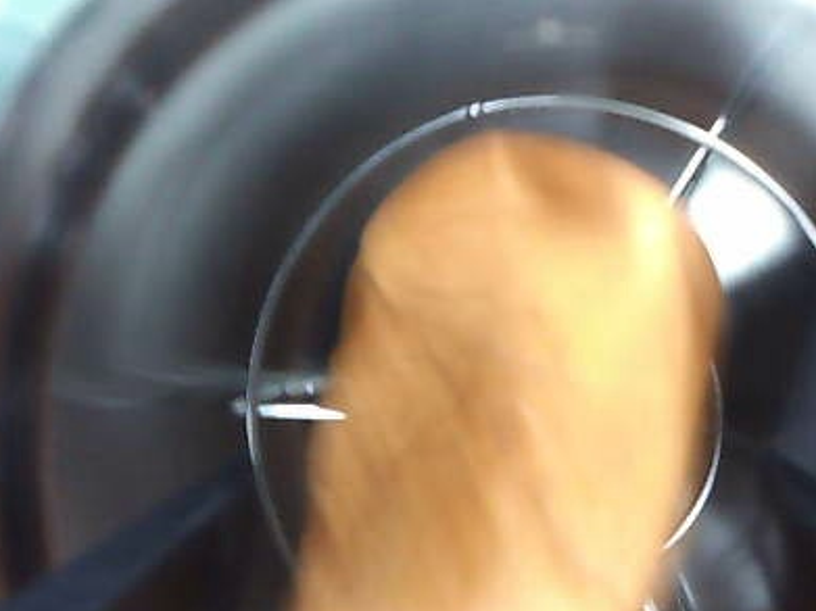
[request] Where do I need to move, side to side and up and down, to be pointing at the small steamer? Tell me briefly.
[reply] 0.065m to the left and 0.012m up, then it's aligned.
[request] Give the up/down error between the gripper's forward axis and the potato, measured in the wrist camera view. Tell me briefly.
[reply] Just 0.011m up.
